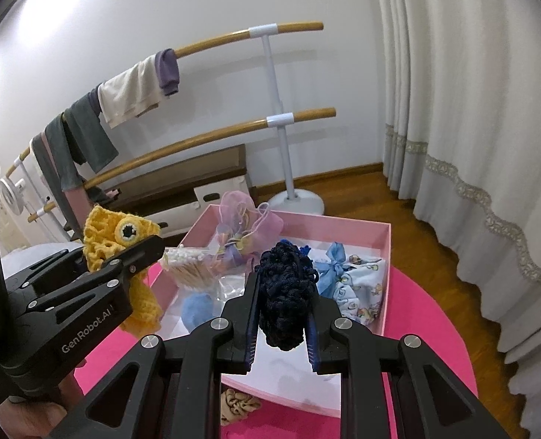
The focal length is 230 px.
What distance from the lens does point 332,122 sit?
4.711 ft

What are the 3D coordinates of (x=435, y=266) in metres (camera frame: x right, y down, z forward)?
(0.885, 0.250, 0.977)

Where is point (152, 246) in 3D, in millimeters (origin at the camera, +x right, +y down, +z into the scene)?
(-78, 17, 137)

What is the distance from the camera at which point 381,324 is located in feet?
0.64

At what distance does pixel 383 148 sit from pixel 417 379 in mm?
1891

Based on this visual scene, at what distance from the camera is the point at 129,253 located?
11.9 centimetres

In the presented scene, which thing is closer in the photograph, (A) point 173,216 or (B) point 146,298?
(B) point 146,298

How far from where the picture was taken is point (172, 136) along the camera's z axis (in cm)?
134.3

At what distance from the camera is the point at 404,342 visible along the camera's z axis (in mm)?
59

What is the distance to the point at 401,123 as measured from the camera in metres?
1.06

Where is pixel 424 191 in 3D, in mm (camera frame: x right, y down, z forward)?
(848, -161, 1055)

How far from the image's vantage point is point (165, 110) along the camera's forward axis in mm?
1213

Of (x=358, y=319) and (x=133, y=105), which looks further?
(x=133, y=105)

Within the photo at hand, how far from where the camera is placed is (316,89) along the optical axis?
1.26 m

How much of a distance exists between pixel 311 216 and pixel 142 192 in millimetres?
1270

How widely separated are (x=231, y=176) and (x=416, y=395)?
1224 millimetres

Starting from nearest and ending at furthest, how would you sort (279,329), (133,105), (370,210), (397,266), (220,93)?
1. (279,329)
2. (133,105)
3. (397,266)
4. (220,93)
5. (370,210)

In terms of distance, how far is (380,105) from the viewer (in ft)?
4.45

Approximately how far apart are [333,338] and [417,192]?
1.52 m

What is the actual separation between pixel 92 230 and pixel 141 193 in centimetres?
132.2

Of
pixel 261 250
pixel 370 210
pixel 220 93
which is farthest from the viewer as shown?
pixel 370 210

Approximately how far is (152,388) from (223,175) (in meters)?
1.21

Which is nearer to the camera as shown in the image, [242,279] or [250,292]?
[250,292]
